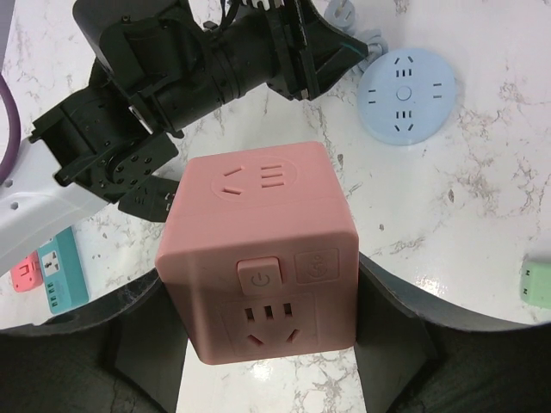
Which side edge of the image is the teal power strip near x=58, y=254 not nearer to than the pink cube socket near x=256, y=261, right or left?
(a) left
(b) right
(b) right

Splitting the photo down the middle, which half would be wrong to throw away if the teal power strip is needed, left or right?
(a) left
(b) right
(a) left

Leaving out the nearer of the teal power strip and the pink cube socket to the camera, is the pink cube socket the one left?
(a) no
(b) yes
(a) no

